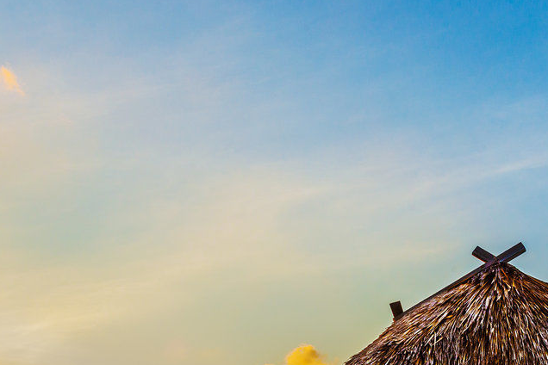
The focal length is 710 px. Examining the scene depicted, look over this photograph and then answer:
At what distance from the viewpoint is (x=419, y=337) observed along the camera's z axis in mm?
7772

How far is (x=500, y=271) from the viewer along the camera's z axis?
838 centimetres

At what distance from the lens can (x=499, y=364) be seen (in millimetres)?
7261

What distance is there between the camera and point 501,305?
7902mm

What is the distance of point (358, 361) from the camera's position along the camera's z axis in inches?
322
